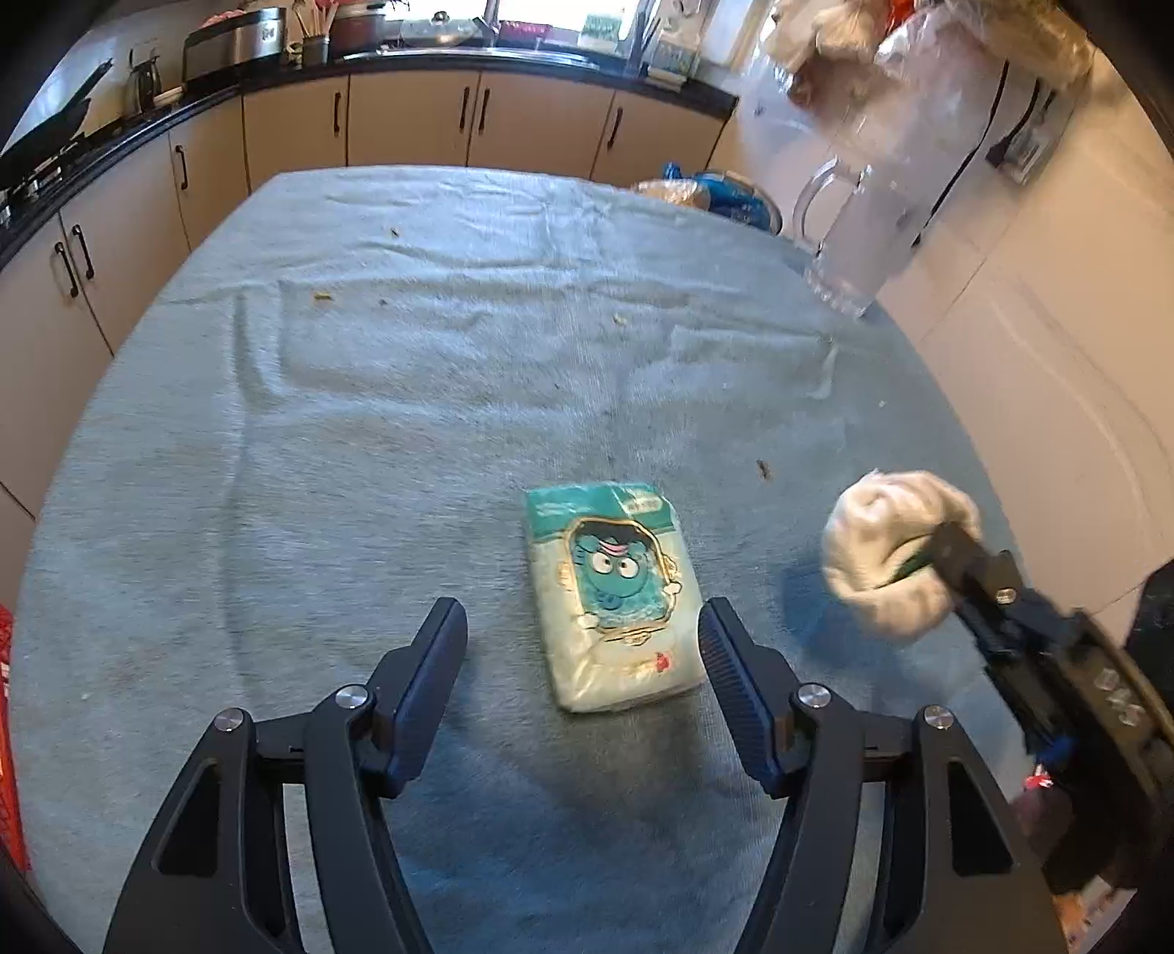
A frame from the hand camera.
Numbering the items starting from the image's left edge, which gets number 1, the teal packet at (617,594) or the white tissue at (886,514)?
the teal packet

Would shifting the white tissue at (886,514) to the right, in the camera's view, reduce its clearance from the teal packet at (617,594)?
no

